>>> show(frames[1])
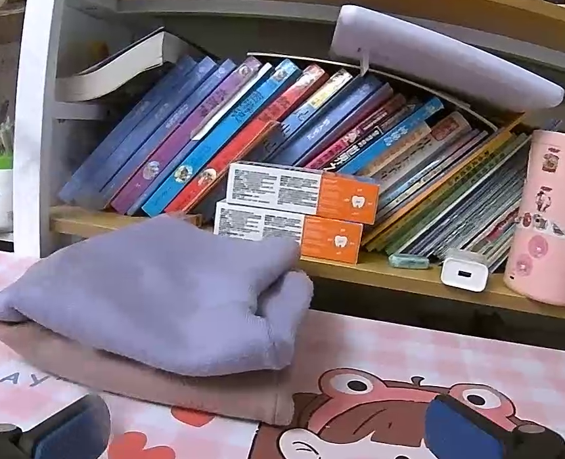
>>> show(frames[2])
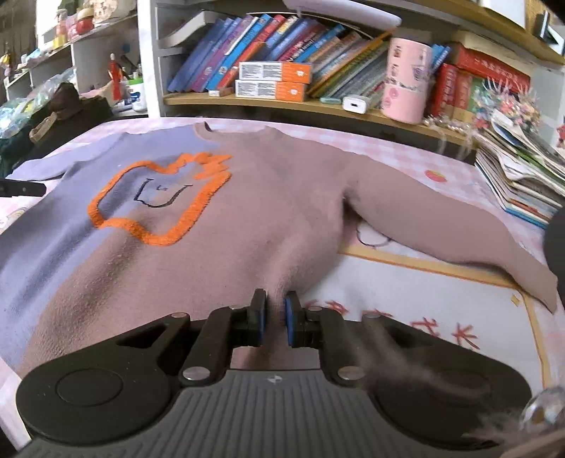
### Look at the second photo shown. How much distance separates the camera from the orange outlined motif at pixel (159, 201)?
25.0 cm.

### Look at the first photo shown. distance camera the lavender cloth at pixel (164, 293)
29.8 cm.

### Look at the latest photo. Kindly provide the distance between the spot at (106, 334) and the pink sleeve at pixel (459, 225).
30.0 cm.

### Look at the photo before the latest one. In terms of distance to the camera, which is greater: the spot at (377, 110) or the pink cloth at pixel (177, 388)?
The spot at (377, 110).

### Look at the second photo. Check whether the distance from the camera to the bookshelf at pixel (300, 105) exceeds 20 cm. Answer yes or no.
Yes.

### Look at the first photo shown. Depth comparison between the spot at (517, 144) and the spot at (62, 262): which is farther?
The spot at (517, 144).

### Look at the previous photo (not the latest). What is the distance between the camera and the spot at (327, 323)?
41.5 cm.

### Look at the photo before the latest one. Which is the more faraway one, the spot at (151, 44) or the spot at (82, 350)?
The spot at (151, 44).

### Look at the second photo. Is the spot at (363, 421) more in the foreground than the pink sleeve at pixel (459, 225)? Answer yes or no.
Yes.

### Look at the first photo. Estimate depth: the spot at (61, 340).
26.2 cm.

